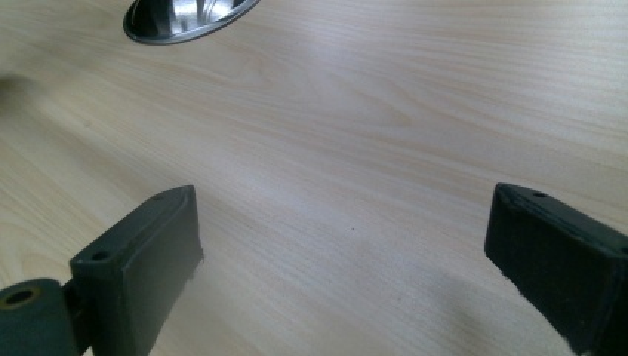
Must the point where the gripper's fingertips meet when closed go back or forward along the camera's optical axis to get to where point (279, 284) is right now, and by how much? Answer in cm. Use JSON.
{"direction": "forward", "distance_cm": 2.9}

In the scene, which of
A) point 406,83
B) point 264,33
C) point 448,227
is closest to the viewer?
point 448,227

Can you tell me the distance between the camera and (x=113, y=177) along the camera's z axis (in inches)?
7.76

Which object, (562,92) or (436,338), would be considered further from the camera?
(562,92)

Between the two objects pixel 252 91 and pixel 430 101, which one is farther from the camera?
pixel 252 91

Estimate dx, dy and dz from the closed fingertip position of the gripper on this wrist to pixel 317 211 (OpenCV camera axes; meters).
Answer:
(-0.007, 0.010, 0.045)

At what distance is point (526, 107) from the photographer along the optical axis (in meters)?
0.17

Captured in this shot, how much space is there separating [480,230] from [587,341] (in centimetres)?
7.5

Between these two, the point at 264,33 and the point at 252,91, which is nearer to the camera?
the point at 252,91

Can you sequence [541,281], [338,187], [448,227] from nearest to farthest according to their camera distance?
[541,281]
[448,227]
[338,187]

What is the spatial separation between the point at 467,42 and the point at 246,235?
178 millimetres

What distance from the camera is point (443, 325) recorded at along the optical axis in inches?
4.74

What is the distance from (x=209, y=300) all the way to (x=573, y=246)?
132 mm

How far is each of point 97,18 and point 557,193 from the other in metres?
0.42

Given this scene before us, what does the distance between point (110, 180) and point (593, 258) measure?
22.4 centimetres

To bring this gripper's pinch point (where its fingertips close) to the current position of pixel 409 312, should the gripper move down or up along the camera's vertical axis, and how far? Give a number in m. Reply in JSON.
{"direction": "down", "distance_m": 0.046}

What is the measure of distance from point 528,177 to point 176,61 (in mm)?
251

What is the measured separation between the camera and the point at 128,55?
27.5 cm

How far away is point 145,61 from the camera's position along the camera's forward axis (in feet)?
0.87

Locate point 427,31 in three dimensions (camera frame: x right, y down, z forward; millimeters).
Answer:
(76, -98, 215)

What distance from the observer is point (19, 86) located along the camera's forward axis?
0.28 meters

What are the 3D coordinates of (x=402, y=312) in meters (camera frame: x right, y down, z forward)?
(0.035, 0.053, 0.126)

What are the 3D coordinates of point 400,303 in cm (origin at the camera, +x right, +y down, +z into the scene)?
(3.5, 5.0, 12.8)

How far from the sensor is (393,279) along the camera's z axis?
133mm

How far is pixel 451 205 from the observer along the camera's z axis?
14.6cm

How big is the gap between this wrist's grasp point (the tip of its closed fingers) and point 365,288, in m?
0.05

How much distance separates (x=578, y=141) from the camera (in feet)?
0.49
